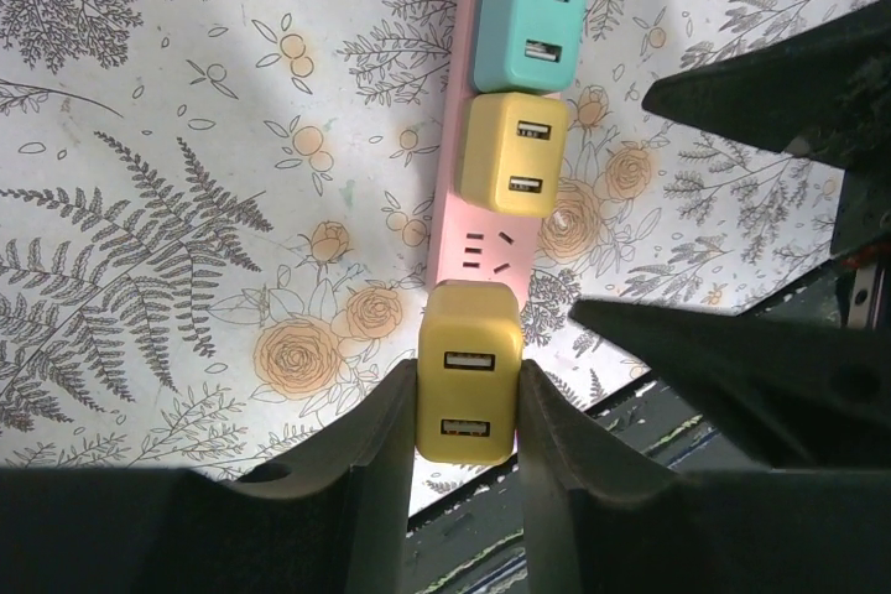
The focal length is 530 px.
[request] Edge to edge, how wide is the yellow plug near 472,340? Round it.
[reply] about 1 inch
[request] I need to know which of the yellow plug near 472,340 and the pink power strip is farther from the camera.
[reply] the pink power strip
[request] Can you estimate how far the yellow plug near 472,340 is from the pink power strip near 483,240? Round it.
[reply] about 4 inches
